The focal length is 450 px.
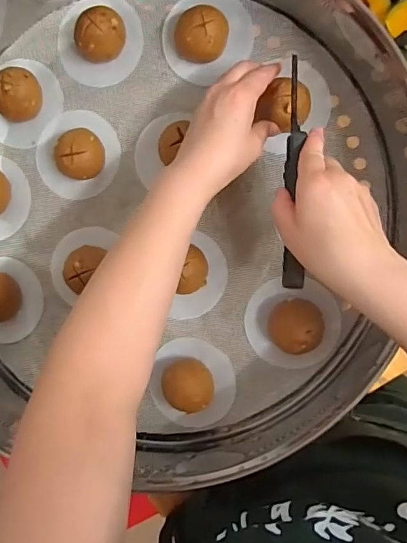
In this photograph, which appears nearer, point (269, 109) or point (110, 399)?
point (110, 399)

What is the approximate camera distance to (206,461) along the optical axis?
461 mm

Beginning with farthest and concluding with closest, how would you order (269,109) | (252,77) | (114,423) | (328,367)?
(328,367) > (269,109) > (252,77) > (114,423)

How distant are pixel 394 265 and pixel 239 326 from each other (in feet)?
0.67

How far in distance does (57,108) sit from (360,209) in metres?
0.35

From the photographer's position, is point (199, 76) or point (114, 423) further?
point (199, 76)

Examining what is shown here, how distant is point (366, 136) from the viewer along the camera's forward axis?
1.564 feet

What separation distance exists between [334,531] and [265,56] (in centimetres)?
41.8

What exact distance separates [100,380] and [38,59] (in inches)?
14.85

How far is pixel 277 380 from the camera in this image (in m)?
0.51

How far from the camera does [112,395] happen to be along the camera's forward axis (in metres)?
0.32

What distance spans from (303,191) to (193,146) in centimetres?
10.0

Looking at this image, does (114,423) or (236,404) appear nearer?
(114,423)

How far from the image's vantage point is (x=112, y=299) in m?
0.33

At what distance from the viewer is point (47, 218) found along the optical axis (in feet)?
1.66

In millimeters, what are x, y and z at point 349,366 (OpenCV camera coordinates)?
(148, 97, 482)

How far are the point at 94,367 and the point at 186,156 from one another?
186 mm

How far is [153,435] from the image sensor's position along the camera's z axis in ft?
1.69

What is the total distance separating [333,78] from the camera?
47.2cm

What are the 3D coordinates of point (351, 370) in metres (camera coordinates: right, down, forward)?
(0.149, 0.100, 0.479)

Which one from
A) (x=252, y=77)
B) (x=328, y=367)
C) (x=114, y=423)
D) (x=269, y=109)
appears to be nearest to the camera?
(x=114, y=423)

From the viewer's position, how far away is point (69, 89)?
491 millimetres

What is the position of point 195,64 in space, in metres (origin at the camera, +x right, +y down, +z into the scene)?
(-0.009, -0.220, 0.472)
